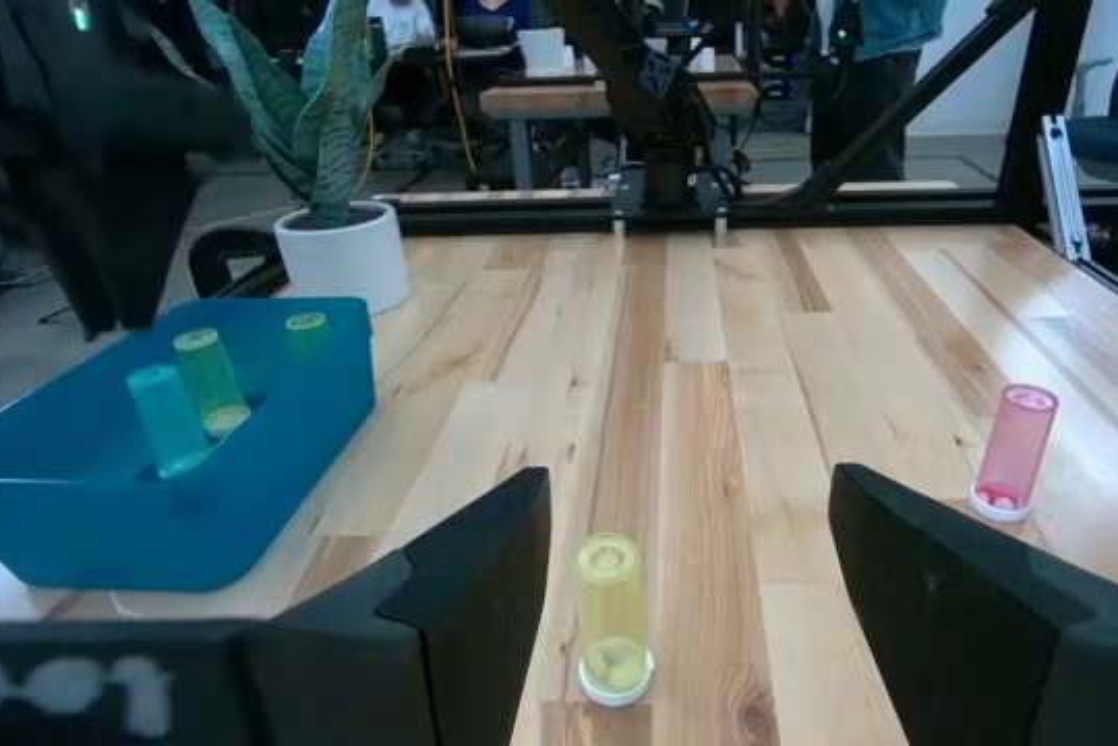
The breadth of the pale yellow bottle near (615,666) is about 2.3 cm.
